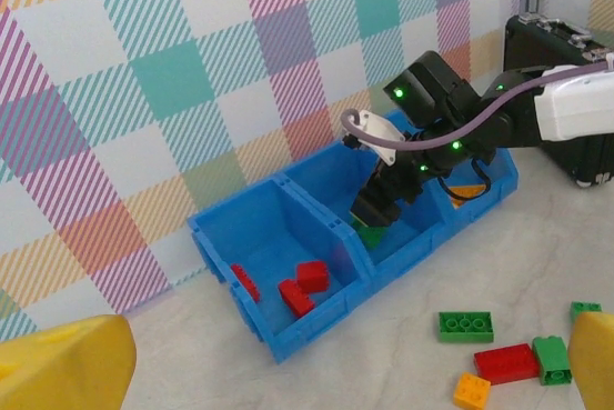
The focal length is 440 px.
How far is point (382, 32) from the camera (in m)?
0.752
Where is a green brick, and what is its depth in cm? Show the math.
Position in the image: (460, 327)
Edge pixels: (439, 327), (492, 327)
Size in pixels = 492 - 439 = 53 px
Physical size ≈ 6.4 cm
Distance = focal length * physical size / size in pixels = 440 * 6.4 / 53 = 53.1 cm
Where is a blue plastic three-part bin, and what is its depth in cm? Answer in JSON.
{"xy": [290, 219], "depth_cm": 69.6}
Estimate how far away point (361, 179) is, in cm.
77.4
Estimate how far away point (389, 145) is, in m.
0.478
